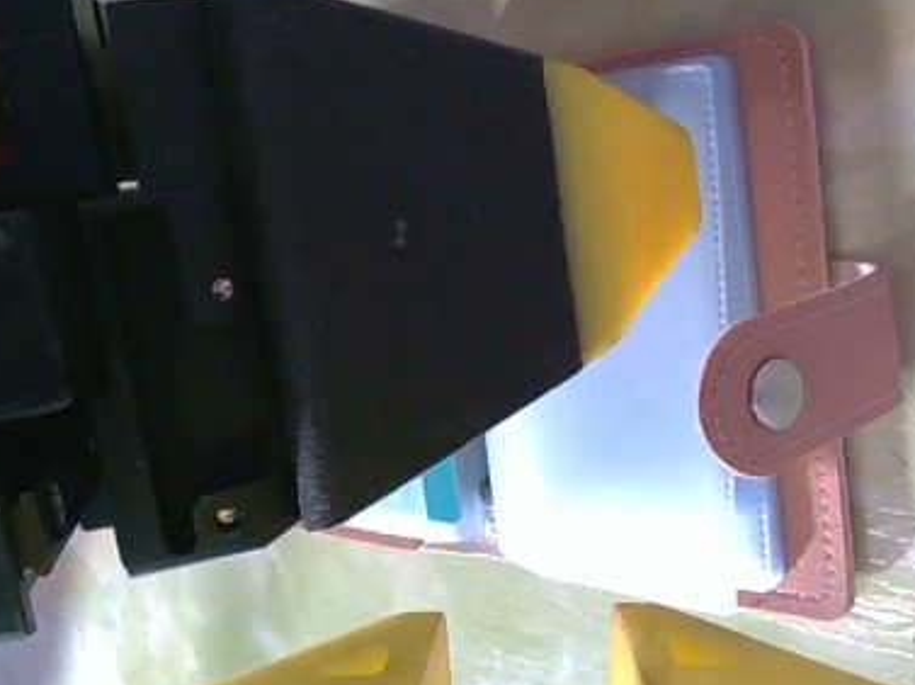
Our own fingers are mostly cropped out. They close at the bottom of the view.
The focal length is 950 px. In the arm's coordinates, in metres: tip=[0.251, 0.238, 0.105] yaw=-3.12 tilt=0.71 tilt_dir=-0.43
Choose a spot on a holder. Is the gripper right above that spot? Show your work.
Holder: pixel (663, 431)
Going straight down, the gripper lands at: (839, 429)
Error right in the image ≈ -0.029 m
Error up in the image ≈ -0.003 m
Image right, in the arm's axes = (cos(yaw), sin(yaw)) = (cos(-3.12), sin(-3.12)) = (-1.000, -0.022)
Image up, in the arm's axes = (-sin(yaw), cos(yaw)) = (0.022, -1.000)
Move = error right × image right + error up × image up = -0.029 × (-1.000, -0.022) + (-0.003) × (0.022, -1.000) = (0.029, 0.004) m
Goal = tip + move = (0.251, 0.238) + (0.029, 0.004) = (0.280, 0.242) m
Length of the move = √(0.029² + 0.004²) = 0.029 m
Lined up (within 0.02 m)? 0.029 ≥ 0.02, so no
